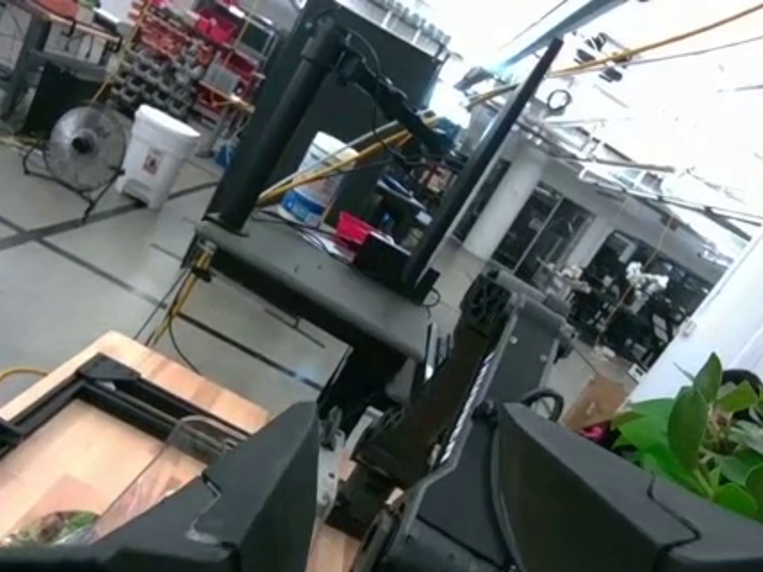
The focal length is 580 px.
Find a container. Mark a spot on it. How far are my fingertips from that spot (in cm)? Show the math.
Where the fingertips would meet: at (409, 427), depth ≈ 11.0 cm
Container: at (163, 143), depth ≈ 361.8 cm
Ahead = object depth - fingertip depth = 361.8 - 11.0 = 350.8 cm
Right of the fingertips ≈ -122.4 cm
Down from the fingertips ≈ -117.0 cm
Straight-line distance = √(ahead² + right² + down²) = √(350.8² + (-122.4)² + (-117.0)²) = 389.5 cm
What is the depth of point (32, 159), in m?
3.612
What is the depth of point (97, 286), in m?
2.737
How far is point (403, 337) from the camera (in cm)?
101.7
